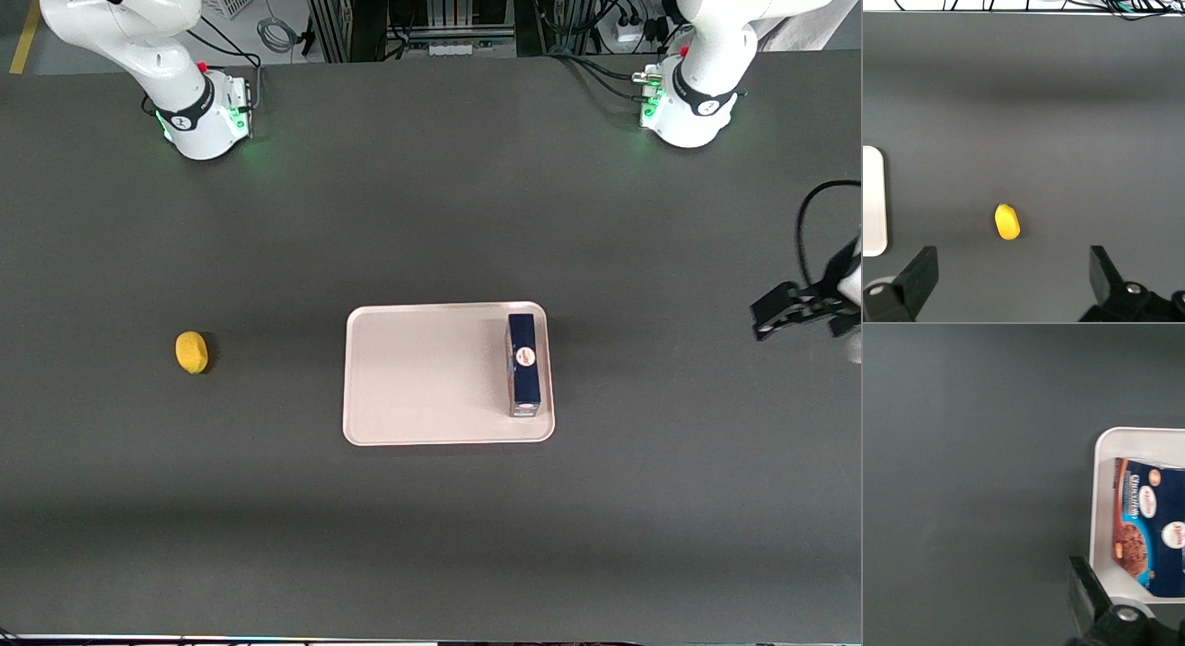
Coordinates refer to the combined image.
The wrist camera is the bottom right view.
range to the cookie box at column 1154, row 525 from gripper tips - 13.3 inches
